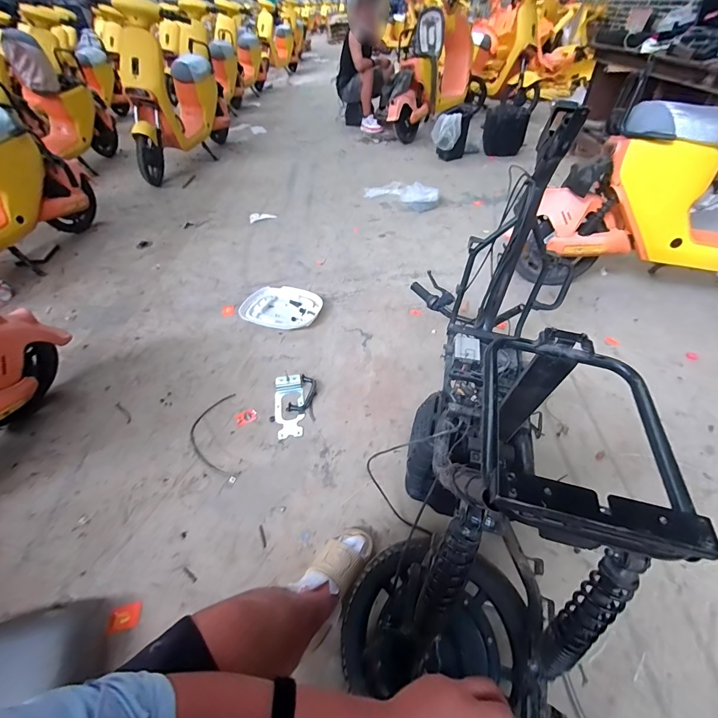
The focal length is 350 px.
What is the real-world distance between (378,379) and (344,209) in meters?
1.52

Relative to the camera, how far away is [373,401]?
4.083 feet

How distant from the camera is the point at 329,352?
1.44 meters

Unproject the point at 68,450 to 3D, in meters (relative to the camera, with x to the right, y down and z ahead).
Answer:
(-0.931, 0.294, 1.145)

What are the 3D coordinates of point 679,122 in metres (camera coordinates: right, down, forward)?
(1.100, -0.809, 1.173)

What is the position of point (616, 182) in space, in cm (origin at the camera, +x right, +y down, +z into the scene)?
(97.8, -67.1, 130.2)

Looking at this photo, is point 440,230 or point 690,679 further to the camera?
point 440,230

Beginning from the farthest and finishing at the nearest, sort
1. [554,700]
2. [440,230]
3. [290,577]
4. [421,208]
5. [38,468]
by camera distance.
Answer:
[421,208] > [440,230] > [38,468] > [290,577] > [554,700]

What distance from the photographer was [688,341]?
136.0cm

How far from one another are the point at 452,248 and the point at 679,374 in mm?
1185

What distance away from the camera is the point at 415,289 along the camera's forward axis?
135.2 centimetres

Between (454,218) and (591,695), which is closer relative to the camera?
(591,695)

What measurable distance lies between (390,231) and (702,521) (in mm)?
2026

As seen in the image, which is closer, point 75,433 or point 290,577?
point 290,577

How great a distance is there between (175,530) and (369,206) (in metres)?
2.15

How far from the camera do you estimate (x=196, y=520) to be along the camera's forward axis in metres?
0.98

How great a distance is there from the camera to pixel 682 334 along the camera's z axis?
138.9cm

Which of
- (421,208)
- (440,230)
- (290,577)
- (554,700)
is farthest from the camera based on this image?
(421,208)

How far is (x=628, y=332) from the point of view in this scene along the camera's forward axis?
141.2 centimetres

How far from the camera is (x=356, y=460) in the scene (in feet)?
3.54

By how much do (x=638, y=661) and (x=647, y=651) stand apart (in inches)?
1.12

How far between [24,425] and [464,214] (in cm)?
238.9

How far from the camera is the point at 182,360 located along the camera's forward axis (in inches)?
55.87
